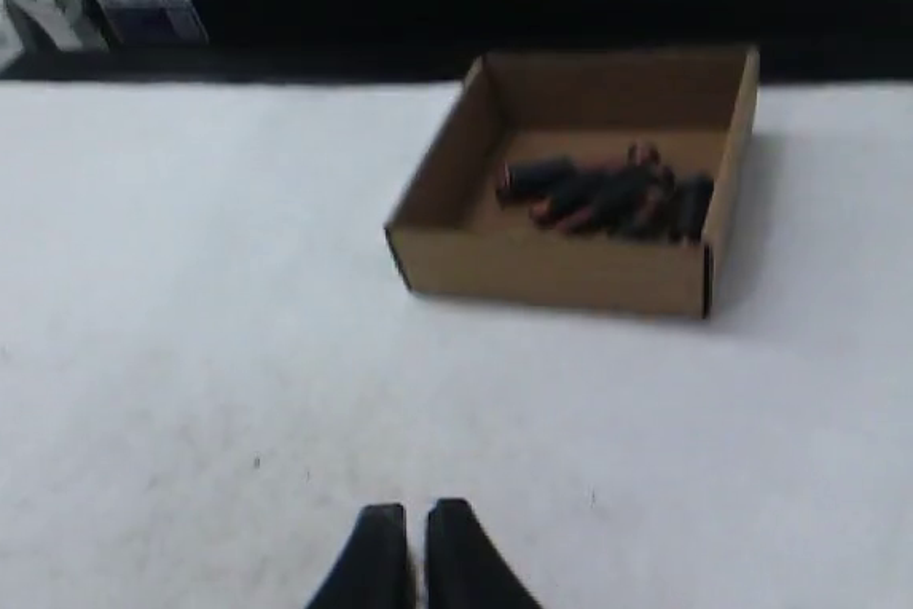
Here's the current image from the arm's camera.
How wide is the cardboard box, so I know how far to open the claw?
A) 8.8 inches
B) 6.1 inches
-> B) 6.1 inches
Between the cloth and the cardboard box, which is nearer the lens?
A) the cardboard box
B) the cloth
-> A) the cardboard box
